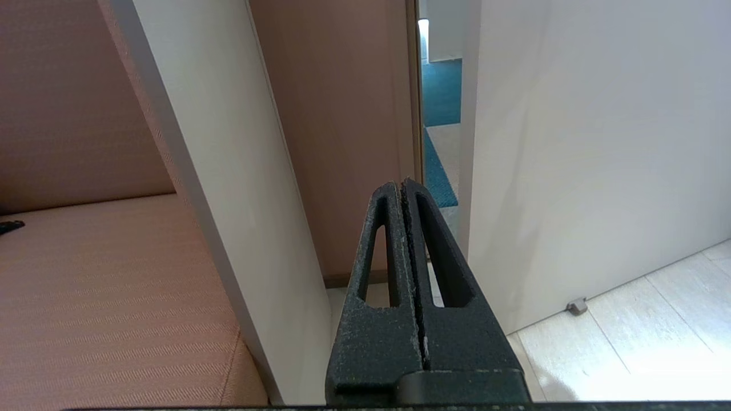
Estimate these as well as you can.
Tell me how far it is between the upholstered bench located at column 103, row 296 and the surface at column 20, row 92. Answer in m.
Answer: 0.391 m
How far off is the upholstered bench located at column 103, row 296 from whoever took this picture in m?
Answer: 0.550 m
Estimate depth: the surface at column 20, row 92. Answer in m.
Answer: 0.633 m
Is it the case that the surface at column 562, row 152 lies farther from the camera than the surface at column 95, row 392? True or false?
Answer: True
